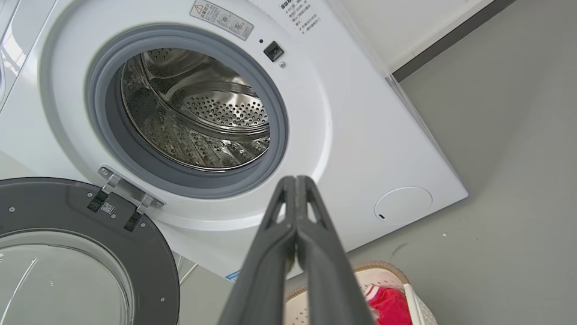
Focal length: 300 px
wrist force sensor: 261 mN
Pick the nearer of pixel 113,155 and pixel 139,30. Tell me briefly.

pixel 139,30

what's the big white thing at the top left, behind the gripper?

it's a front-loading washing machine.

Estimate how far from the lens the point at 29,207 is. Give it in inches. Tell me briefly.

Approximately 19.0 inches.

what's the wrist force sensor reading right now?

the wrist force sensor reads 261 mN.

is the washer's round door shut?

no, it's swung open

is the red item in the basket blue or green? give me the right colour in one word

red

